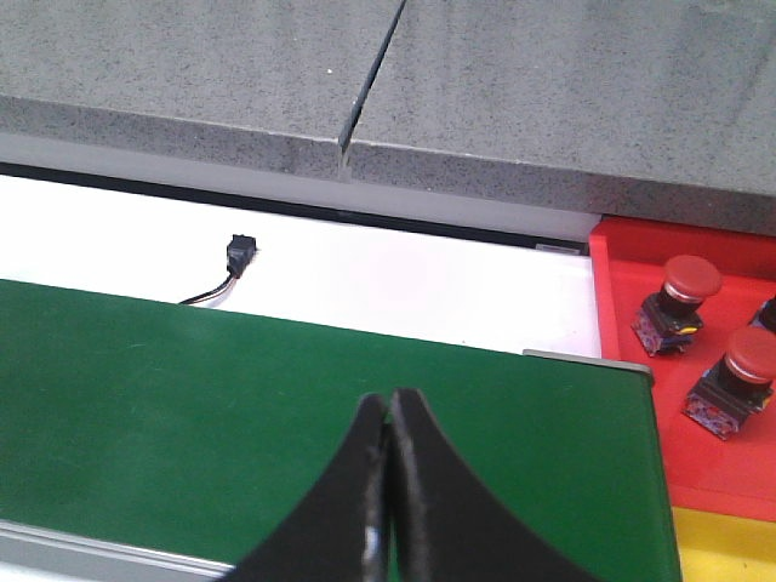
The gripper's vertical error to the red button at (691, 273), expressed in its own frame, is 2.8 inches down.
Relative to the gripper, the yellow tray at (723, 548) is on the right.
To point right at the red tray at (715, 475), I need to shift 8.2 inches to the right and 7.3 inches down.
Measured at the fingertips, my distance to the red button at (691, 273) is 14.1 inches.
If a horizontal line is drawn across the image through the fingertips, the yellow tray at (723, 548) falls below it.
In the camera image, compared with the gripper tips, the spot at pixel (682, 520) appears lower.
